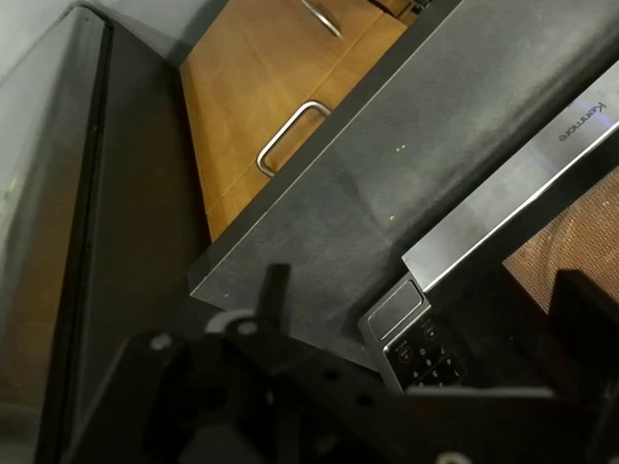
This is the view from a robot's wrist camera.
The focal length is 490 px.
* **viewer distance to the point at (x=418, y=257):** 0.50 meters.
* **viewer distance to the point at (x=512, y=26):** 0.42 meters.
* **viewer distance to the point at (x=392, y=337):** 0.51 meters.
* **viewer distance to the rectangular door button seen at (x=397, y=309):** 0.52 meters.
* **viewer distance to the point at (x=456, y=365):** 0.45 meters.
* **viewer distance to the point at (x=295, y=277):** 0.53 meters.
